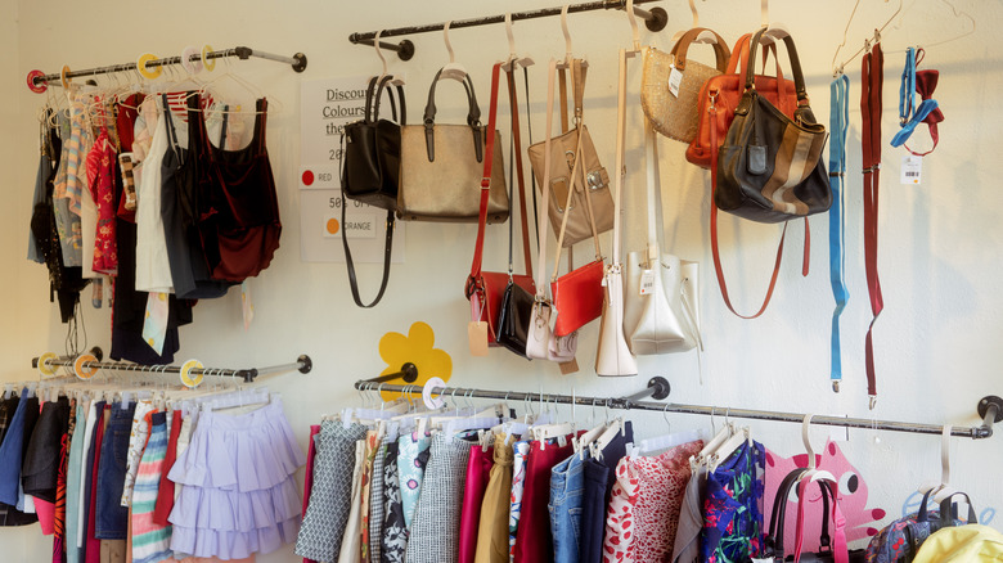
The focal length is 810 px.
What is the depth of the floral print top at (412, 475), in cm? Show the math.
Edges: (422, 437), (409, 528)
Physical size: about 25.2 cm
Size in pixels = sqrt((422 - 409)^2 + (528 - 437)^2) = 92 px
Distance = focal length * physical size / size in pixels = 810 * 25.2 / 92 = 221.9 cm
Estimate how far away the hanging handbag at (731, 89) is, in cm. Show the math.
Edges: (684, 154), (794, 85)
Physical size: about 31.5 cm
Size in pixels = sqrt((794 - 684)^2 + (154 - 85)^2) = 130 px
Distance = focal length * physical size / size in pixels = 810 * 31.5 / 130 = 196.3 cm
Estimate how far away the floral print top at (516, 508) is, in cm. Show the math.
Edges: (518, 440), (512, 562)
Physical size: about 30.9 cm
Size in pixels = sqrt((518 - 512)^2 + (562 - 440)^2) = 122 px
Distance = focal length * physical size / size in pixels = 810 * 30.9 / 122 = 205.2 cm
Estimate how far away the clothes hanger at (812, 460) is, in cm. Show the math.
Edges: (810, 414), (808, 482)
Physical size: about 15.8 cm
Size in pixels = sqrt((810 - 808)^2 + (482 - 414)^2) = 68 px
Distance = focal length * physical size / size in pixels = 810 * 15.8 / 68 = 188.2 cm
